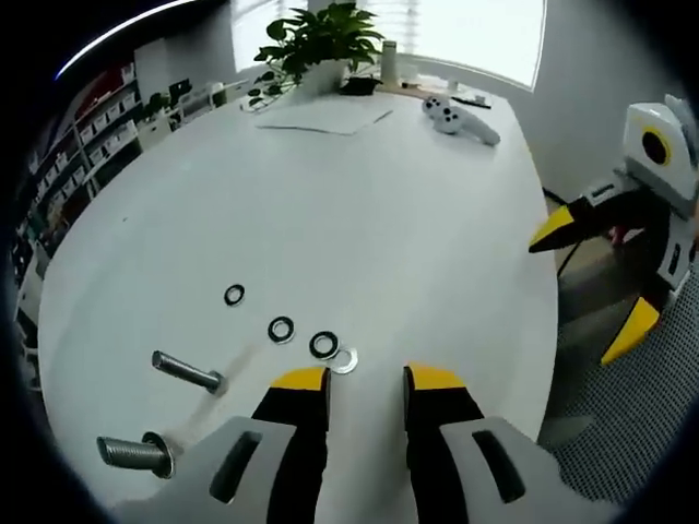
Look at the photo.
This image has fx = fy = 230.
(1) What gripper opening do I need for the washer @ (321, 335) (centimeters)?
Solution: Something like 2cm.
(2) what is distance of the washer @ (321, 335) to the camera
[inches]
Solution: The washer @ (321, 335) sits about 6in away.
